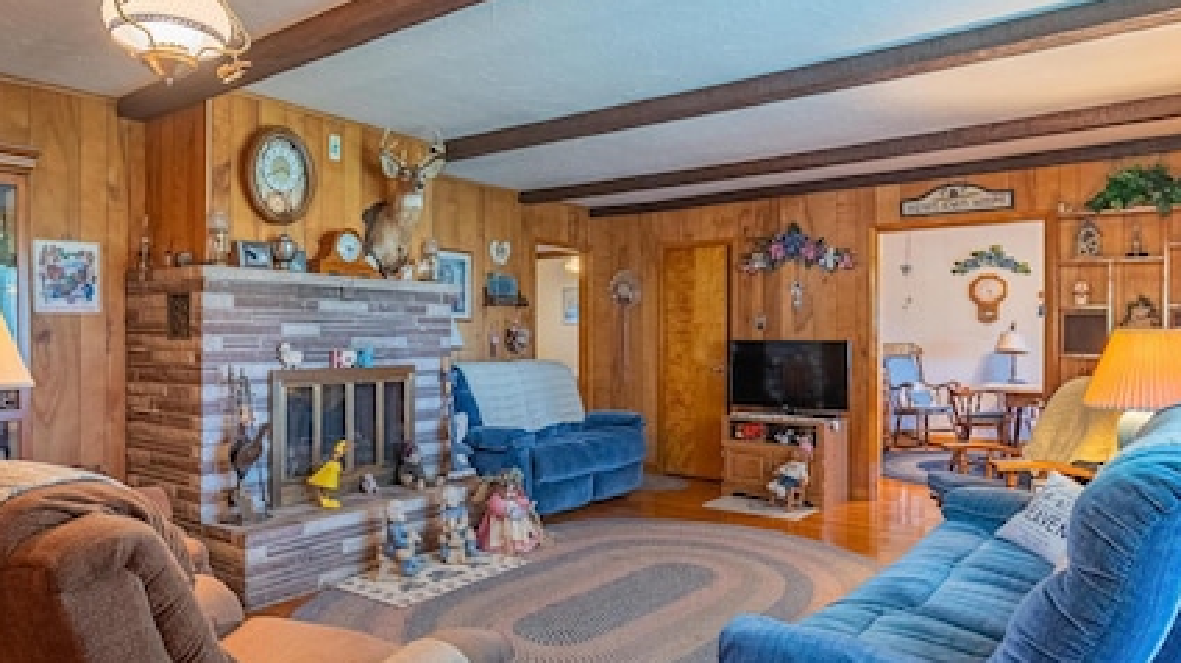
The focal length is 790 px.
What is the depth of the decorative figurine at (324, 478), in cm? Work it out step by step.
Endpoints: (337, 440), (327, 509)
Physical size ~ 36.9 cm
Size in pixels = sqrt((337 - 327)**2 + (509 - 440)**2) = 70 px
Depth = focal length * physical size / size in pixels = 790 * 36.9 / 70 = 416.4 cm
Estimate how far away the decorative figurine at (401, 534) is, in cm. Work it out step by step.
Endpoints: (399, 501), (399, 577)
Physical size ~ 40.2 cm
Size in pixels = 577 - 501 = 76 px
Depth = focal length * physical size / size in pixels = 790 * 40.2 / 76 = 417.9 cm
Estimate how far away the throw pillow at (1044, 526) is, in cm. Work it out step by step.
Endpoints: (1069, 477), (1028, 552)
Physical size ~ 29.4 cm
Size in pixels = sqrt((1069 - 1028)**2 + (552 - 477)**2) = 85 px
Depth = focal length * physical size / size in pixels = 790 * 29.4 / 85 = 273.2 cm
